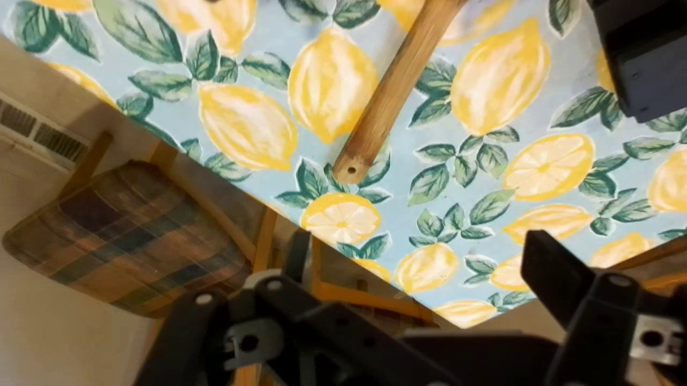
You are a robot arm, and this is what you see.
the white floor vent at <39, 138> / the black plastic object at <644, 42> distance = 146.6cm
